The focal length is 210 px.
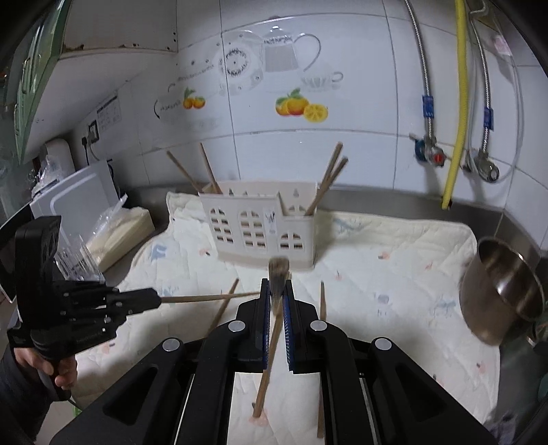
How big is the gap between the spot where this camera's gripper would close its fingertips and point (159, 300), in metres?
0.14

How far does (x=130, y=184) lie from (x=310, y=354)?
2.546 feet

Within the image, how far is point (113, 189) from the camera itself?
522 millimetres

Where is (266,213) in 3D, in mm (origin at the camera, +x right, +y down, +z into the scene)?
(-10, -30, 316)

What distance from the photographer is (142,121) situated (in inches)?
17.88

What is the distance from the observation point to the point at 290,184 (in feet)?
1.14

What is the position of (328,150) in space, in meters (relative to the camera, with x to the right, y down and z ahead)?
(0.106, -0.158, 0.374)

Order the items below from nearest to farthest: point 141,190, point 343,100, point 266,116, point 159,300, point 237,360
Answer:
point 237,360, point 159,300, point 343,100, point 266,116, point 141,190

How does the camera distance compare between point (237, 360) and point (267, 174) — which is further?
point (267, 174)

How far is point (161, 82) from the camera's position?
37.6 centimetres

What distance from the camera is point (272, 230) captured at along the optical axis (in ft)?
1.09

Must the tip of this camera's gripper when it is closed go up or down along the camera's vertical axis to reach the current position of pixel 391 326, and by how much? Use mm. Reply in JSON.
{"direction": "down", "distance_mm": 96}

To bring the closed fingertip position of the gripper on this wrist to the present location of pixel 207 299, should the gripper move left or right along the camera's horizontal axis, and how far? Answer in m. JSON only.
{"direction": "left", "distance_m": 0.110}

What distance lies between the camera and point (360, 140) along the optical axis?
34.2 centimetres

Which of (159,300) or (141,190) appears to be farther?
(141,190)

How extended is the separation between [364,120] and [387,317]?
0.34m

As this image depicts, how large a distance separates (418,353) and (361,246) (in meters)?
0.24

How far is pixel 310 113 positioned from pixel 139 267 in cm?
48.2

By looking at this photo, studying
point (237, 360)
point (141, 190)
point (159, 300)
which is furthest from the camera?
point (141, 190)

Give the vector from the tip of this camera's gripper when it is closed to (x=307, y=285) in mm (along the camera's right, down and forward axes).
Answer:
(55, 51, 205)

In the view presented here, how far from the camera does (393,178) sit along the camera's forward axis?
357mm

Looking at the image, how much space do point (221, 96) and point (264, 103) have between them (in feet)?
0.33

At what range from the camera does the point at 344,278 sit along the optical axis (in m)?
0.34

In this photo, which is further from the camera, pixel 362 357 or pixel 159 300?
pixel 159 300

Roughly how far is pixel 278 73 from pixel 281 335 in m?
0.44

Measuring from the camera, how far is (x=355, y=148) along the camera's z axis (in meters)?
0.35

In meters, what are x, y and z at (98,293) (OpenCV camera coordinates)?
(-0.186, 0.065, 0.160)
